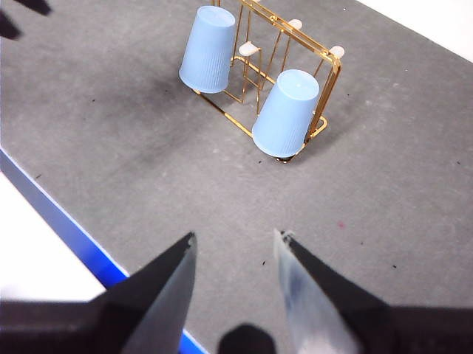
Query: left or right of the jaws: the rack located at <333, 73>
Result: right
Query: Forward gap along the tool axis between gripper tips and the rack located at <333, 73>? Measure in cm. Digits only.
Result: 33.0
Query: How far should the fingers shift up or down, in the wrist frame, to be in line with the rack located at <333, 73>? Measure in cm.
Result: 4.0 up
